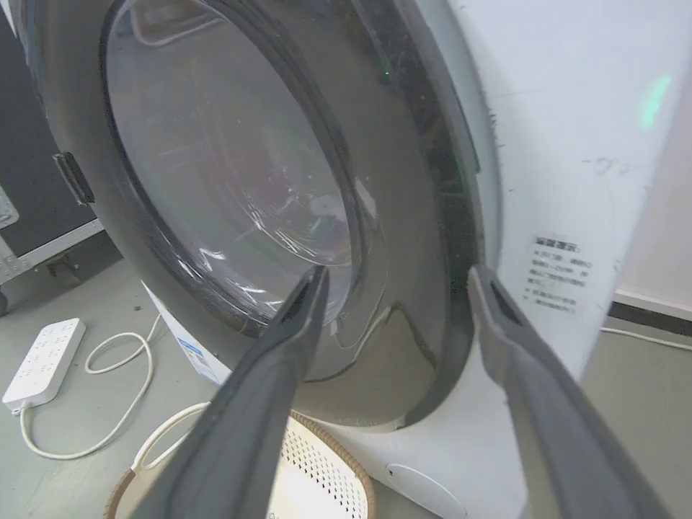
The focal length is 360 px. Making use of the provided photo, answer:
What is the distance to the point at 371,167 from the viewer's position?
6.16 inches

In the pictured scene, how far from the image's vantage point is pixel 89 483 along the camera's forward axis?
0.62 metres

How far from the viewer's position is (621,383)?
0.59m

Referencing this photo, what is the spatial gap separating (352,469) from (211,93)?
42.6 cm

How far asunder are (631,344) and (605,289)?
2.224 feet

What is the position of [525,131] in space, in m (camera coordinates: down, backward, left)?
(-0.059, -0.152, -0.082)

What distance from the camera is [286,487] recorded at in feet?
1.81

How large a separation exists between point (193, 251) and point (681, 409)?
2.661ft

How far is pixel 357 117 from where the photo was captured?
14.9 cm

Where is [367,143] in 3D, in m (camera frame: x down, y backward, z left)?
(-0.050, -0.152, -0.009)

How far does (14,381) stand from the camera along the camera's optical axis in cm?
81.4

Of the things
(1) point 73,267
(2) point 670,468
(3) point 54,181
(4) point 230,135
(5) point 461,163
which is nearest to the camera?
(5) point 461,163

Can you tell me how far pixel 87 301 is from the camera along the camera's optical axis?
3.527 feet

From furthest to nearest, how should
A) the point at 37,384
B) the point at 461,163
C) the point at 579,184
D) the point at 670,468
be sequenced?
1. the point at 37,384
2. the point at 670,468
3. the point at 579,184
4. the point at 461,163

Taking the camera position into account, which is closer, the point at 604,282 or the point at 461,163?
the point at 461,163

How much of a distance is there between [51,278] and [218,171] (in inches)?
46.43

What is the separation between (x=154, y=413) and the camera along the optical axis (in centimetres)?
71.8

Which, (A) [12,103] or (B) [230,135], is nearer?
(B) [230,135]

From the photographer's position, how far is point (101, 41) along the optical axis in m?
0.31

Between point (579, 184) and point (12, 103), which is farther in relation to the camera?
point (12, 103)

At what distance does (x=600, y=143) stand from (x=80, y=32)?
0.40 m

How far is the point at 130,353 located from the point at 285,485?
0.53 meters

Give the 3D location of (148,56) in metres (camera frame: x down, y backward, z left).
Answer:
(-0.166, -0.303, 0.161)
